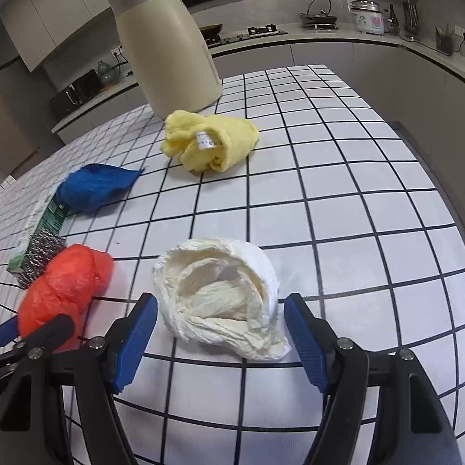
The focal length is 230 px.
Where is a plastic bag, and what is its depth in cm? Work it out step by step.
Pixel: (216, 289)
Opposite edges: (208, 239), (228, 347)
Size in pixels = √((228 - 208)² + (347 - 239)²) = 110 px
Real size ≈ 5.9 cm
Depth = focal length × real size / size in pixels = 230 × 5.9 / 110 = 12.3 cm
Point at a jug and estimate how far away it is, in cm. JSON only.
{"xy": [166, 51], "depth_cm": 23.5}
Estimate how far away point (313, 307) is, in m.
0.120
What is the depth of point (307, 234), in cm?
14.8
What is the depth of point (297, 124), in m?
0.226
